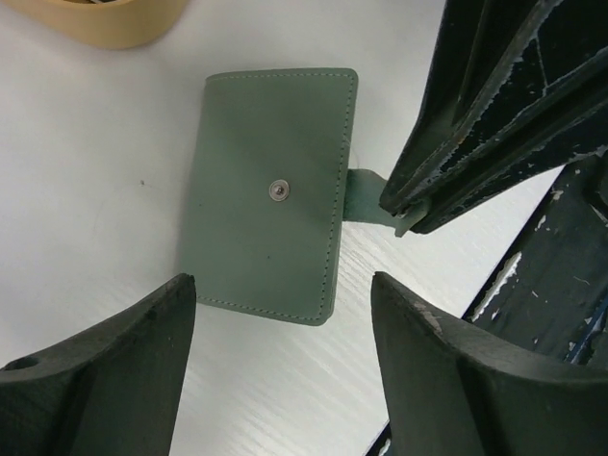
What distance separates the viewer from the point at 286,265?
16.1cm

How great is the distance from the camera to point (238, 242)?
0.175m

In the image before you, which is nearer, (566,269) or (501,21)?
(501,21)

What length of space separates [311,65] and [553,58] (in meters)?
0.157

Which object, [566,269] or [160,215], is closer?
[160,215]

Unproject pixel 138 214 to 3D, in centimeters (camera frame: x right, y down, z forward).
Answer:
(-7.9, -0.7, 19.5)

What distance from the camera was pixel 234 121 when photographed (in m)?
0.185

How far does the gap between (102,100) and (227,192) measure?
0.259ft

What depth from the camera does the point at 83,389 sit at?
2.56 inches

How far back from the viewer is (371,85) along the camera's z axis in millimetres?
224

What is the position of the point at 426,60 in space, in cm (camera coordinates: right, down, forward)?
(6.7, -9.2, 23.1)

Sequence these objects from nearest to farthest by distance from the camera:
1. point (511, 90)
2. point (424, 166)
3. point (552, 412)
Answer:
point (552, 412) → point (511, 90) → point (424, 166)

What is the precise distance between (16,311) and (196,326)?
0.081m

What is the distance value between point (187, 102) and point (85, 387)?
16.4 centimetres

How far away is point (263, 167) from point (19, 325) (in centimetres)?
13.2

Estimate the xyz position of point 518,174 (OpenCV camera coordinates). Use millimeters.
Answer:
(50, -13, 99)

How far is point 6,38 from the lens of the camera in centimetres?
18.8

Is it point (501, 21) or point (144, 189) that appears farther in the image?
point (144, 189)

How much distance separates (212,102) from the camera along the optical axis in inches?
7.69

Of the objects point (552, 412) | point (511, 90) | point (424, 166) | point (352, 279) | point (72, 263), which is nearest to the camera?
point (552, 412)

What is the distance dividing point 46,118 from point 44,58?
2.9 centimetres

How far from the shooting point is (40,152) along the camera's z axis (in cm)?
18.8

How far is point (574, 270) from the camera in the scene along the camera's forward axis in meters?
0.240
